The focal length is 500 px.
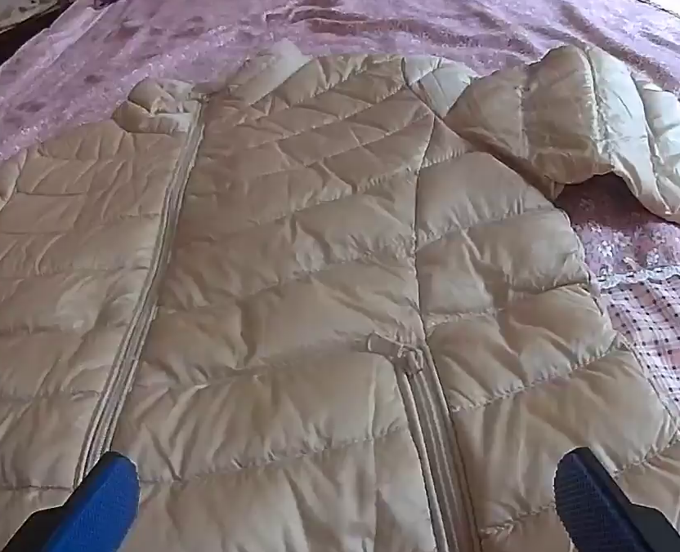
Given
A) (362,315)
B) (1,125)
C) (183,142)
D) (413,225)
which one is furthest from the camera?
(1,125)

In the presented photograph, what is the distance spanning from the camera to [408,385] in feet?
0.60

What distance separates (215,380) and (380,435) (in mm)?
69

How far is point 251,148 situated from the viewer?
0.33 metres

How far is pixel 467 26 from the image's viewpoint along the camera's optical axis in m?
0.55

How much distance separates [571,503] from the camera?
0.297 feet

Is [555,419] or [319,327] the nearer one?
[555,419]

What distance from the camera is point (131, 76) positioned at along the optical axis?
56.0 centimetres

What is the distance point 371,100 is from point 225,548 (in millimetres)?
299

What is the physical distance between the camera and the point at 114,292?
0.25 m

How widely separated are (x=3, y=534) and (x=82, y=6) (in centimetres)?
154.1

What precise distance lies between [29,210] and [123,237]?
0.12 m

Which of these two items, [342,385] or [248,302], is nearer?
[342,385]

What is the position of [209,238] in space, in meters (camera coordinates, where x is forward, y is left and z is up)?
(0.264, 0.069, 0.020)

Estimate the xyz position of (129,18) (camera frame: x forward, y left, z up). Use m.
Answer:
(0.984, 0.479, 0.602)

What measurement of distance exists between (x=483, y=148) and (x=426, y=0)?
1.761 ft

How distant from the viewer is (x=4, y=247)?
0.971 ft

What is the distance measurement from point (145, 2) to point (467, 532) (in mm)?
1333

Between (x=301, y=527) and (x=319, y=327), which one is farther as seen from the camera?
(x=319, y=327)

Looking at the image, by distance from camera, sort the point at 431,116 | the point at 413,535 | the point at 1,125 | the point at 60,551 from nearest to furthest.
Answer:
the point at 60,551, the point at 413,535, the point at 431,116, the point at 1,125

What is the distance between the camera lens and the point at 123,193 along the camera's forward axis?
0.32m

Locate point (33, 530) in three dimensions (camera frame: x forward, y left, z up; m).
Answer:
(0.068, 0.054, -0.043)

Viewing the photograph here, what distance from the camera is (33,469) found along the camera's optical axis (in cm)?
16.0
